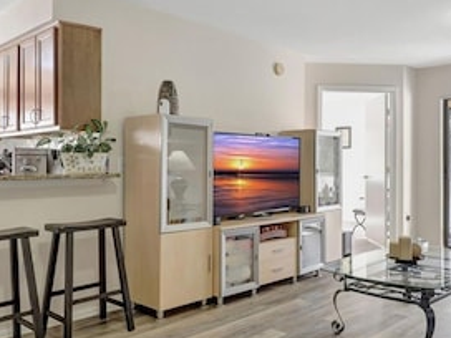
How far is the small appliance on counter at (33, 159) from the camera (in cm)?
394.3
